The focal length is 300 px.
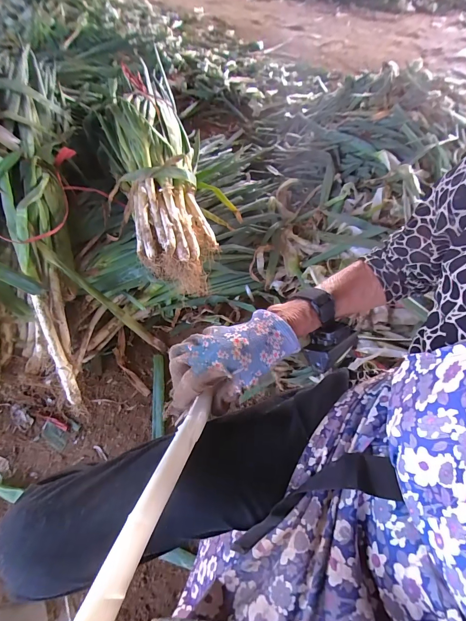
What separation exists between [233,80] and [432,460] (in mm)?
2148

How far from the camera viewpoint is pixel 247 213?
1.01m

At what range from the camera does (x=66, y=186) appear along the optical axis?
0.77m

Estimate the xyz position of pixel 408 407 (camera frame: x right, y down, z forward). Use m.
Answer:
(0.131, 0.073, 0.225)

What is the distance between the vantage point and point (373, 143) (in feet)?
3.42

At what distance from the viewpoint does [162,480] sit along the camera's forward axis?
0.25m

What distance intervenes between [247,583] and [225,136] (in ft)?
5.59

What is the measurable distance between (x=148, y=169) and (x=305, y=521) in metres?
0.80

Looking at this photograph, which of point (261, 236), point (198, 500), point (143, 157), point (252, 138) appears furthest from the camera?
point (252, 138)

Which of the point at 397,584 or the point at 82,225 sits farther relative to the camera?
the point at 82,225

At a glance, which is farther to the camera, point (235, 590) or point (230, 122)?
point (230, 122)

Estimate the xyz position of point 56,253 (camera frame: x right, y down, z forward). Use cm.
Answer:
(-41.8, -13.4, 70.4)

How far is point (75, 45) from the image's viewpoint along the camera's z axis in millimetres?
2000

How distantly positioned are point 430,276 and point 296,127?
4.342ft

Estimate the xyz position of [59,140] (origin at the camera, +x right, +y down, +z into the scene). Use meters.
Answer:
(-0.471, -0.460, 0.813)

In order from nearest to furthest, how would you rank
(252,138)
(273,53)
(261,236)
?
(261,236) < (252,138) < (273,53)

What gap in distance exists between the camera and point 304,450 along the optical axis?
0.30 metres

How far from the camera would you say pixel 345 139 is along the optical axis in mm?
1093

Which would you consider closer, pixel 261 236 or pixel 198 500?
pixel 198 500

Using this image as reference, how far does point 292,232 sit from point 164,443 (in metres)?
0.83

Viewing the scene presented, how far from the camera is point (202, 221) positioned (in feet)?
2.66

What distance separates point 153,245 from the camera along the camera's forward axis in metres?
0.72

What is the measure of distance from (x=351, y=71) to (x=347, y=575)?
2691mm
